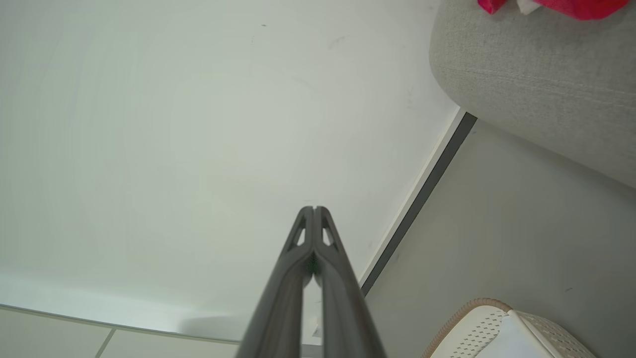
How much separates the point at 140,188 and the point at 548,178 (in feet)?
3.286

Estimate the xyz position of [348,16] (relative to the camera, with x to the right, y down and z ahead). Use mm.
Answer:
(69, -398, 524)

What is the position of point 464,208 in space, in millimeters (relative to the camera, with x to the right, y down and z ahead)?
(397, 28, 649)

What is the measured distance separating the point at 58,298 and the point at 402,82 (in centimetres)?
146.3

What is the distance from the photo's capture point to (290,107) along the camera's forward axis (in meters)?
0.616

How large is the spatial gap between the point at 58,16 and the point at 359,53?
0.658 metres

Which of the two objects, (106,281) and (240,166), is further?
(106,281)

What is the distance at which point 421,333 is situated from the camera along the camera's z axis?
692 mm

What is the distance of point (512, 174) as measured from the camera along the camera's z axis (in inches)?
21.13

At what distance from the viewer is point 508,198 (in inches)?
21.10

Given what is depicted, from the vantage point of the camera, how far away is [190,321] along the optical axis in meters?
1.051

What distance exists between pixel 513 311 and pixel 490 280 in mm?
229

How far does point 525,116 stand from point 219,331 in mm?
1295

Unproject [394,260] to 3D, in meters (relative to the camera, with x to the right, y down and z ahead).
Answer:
(0.287, 0.232, 0.903)

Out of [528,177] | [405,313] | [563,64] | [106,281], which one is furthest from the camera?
[106,281]

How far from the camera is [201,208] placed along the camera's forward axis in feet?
2.473

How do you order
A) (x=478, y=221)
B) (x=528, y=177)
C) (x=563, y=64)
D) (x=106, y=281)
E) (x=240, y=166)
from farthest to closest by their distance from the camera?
(x=106, y=281) > (x=240, y=166) > (x=478, y=221) > (x=528, y=177) > (x=563, y=64)

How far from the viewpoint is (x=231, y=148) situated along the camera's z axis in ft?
2.169

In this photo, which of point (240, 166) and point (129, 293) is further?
point (129, 293)

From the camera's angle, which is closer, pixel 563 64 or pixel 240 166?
pixel 563 64

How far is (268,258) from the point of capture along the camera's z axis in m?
0.883

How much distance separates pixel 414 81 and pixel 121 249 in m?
1.049

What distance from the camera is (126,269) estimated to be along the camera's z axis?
861 millimetres
